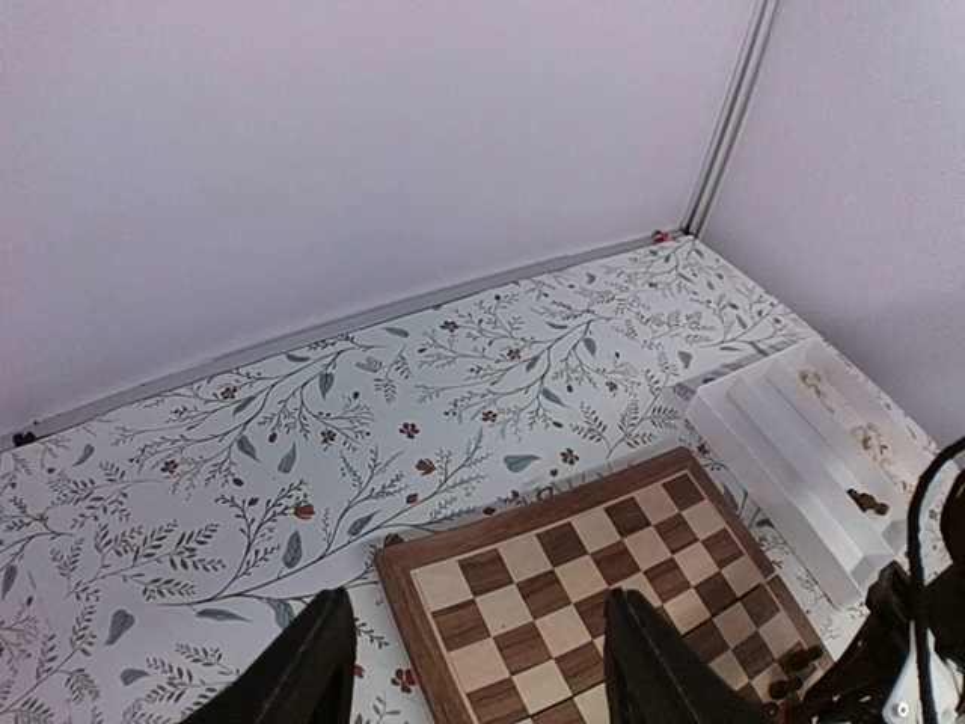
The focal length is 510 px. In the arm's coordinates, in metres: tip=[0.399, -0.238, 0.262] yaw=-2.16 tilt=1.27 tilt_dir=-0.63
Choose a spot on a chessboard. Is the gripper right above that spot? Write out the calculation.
Chessboard: pixel (498, 596)
Where the gripper would land: below the image
Gap right in the image ≈ 0.045 m
Gap up in the image ≈ 0.090 m
Image right, in the arm's axes = (cos(yaw), sin(yaw)) = (cos(-2.16), sin(-2.16)) = (-0.556, -0.831)
Image up, in the arm's axes = (-sin(yaw), cos(yaw)) = (0.831, -0.556)
Move = gap right × image right + gap up × image up = 0.045 × (-0.556, -0.831) + 0.090 × (0.831, -0.556) = (0.050, -0.087) m
Target = tip + move = (0.399, -0.238) + (0.050, -0.087) = (0.449, -0.325) m
Distance to move = √(0.050² + (-0.087)²) = 0.100 m
Lined up (within 0.02 m)? 0.100 ≥ 0.02, so no
